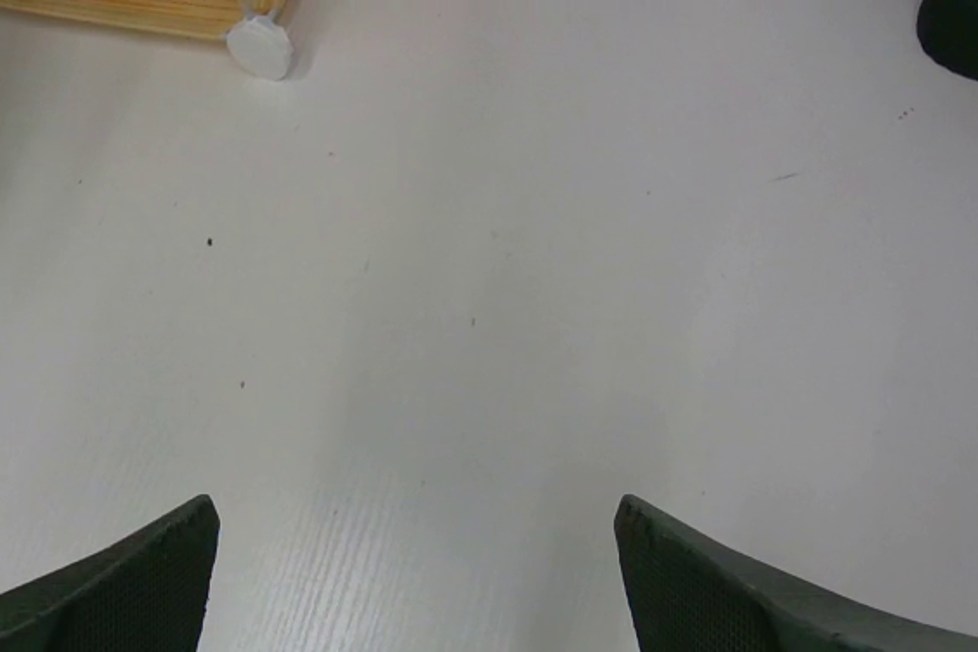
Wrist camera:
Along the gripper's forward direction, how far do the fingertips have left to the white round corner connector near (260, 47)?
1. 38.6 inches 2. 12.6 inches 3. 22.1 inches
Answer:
2.
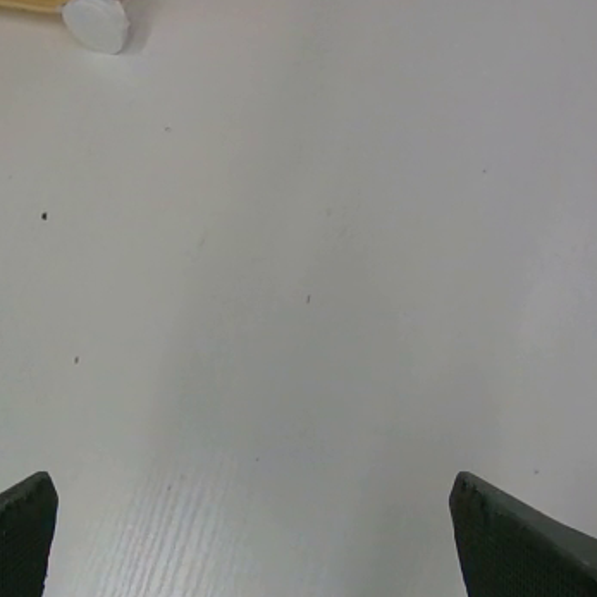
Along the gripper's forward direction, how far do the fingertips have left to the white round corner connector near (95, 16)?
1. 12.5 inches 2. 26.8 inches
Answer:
1.
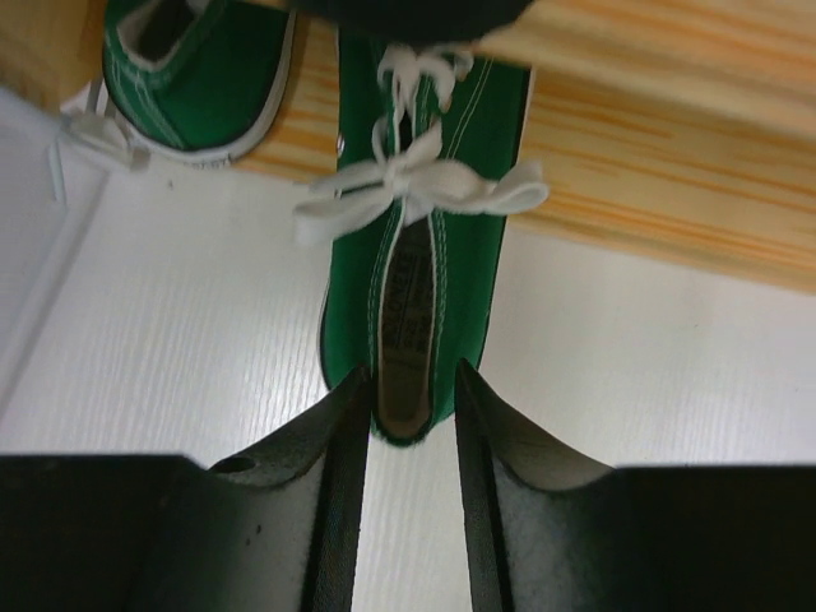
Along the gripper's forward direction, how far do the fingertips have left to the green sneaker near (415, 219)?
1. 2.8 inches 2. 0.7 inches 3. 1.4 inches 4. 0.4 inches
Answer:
3.
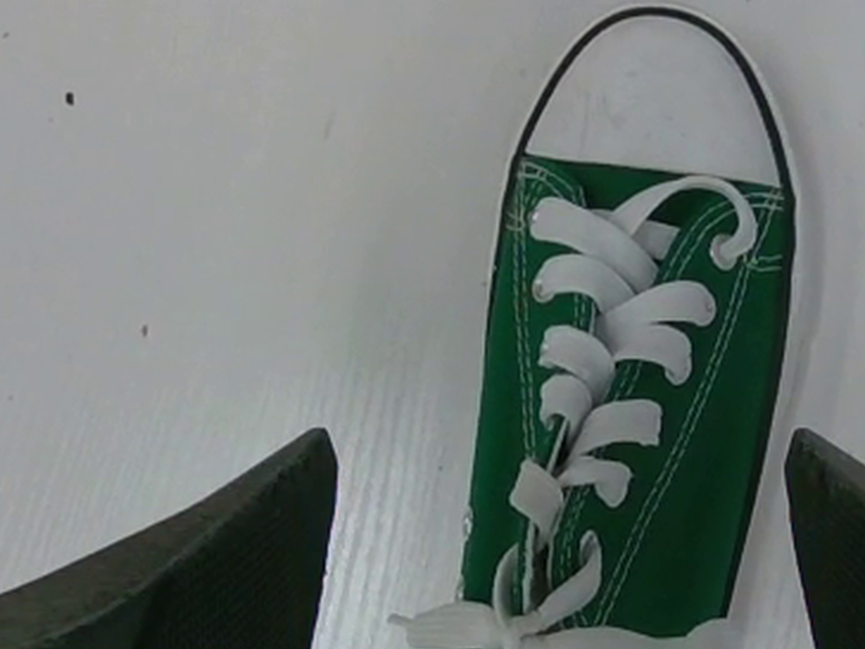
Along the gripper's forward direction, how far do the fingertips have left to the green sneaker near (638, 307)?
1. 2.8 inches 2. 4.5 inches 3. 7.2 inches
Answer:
1.
